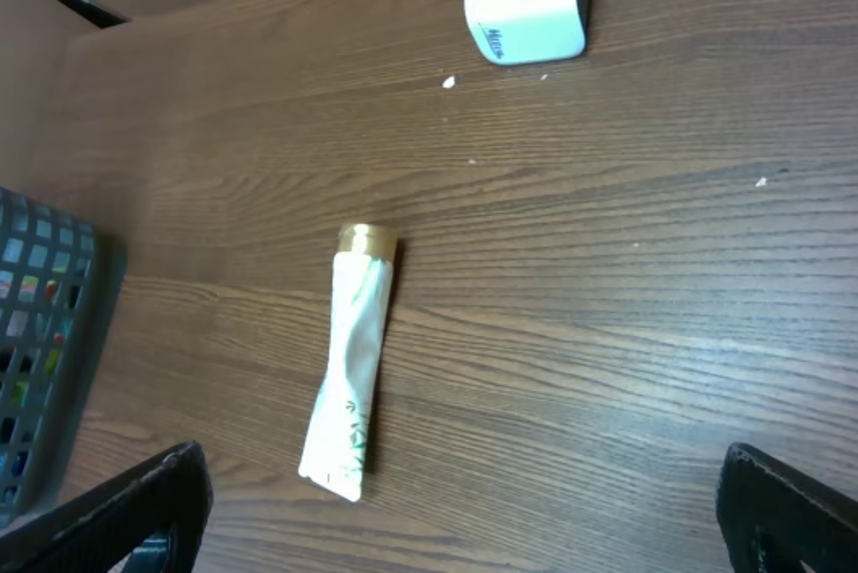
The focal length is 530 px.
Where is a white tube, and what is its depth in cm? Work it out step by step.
Position in the image: (362, 265)
Endpoints: (328, 489), (367, 224)
Apparent span = √((367 - 328)² + (489 - 224)²) = 268 px
Actual span ≈ 21.1 cm
Depth = focal length × actual span / apparent span = 530 × 21.1 / 268 = 41.7 cm
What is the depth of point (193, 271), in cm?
57.8
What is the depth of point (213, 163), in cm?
60.8
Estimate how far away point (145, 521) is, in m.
0.077
